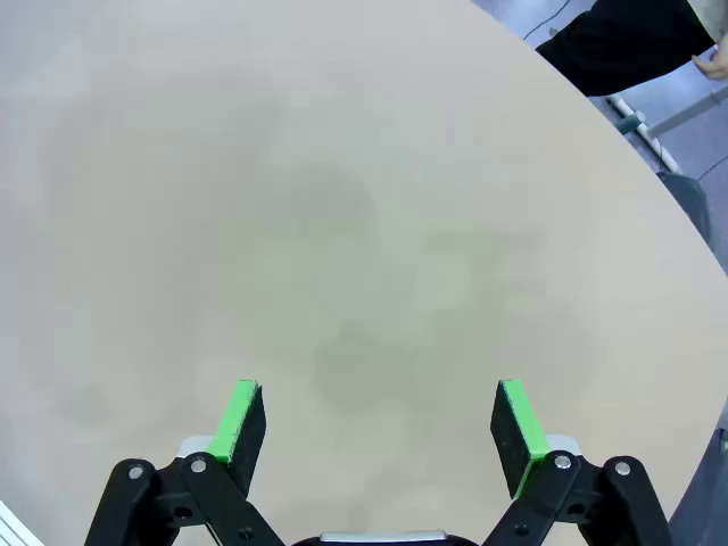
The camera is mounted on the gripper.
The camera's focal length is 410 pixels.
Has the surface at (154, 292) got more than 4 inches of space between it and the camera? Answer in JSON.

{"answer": true}

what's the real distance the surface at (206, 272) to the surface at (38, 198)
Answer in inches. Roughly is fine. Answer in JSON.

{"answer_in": 6}

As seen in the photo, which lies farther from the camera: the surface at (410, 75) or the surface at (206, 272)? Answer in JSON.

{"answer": "surface at (410, 75)"}

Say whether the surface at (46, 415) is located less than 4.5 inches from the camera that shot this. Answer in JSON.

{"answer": false}

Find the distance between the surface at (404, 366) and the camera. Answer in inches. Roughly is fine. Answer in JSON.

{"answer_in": 10}

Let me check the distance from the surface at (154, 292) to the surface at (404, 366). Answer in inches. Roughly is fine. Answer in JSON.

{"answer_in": 7}

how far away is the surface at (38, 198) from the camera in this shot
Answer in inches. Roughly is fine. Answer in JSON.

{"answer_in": 9}

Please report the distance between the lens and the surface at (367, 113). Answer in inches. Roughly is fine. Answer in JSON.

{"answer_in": 11}

